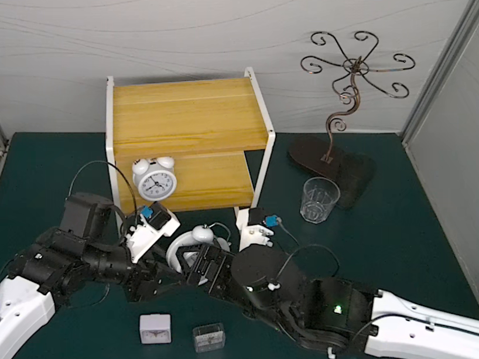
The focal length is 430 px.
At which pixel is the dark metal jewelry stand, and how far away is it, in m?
(352, 174), 1.006 m
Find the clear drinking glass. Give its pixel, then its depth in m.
(320, 194), 1.062 m
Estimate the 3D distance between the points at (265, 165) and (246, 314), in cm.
31.9
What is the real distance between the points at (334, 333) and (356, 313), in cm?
3.5
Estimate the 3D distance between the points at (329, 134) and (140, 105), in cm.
53.2
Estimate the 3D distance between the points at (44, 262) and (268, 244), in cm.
31.0
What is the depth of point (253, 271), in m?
0.504
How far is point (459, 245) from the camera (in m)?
1.068
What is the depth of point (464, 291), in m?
0.957
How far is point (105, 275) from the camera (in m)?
0.631
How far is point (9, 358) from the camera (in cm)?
48.1
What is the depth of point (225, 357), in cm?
85.4
